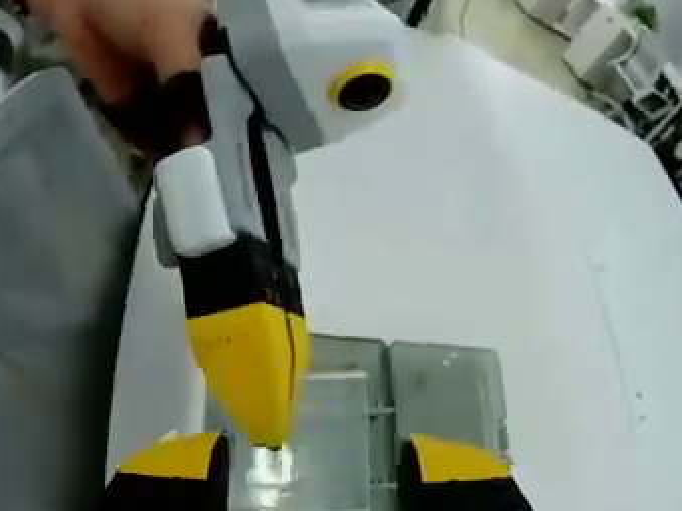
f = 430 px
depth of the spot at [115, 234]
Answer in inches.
Approximately 12.6 in.

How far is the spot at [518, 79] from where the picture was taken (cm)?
It's about 79.3 cm away.

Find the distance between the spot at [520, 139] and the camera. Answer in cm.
64.4 cm.

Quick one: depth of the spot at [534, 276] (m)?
The depth is 0.484 m.

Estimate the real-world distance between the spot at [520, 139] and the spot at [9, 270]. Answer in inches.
Somewhere around 27.4 in.

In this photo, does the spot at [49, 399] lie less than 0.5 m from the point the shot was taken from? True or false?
True.

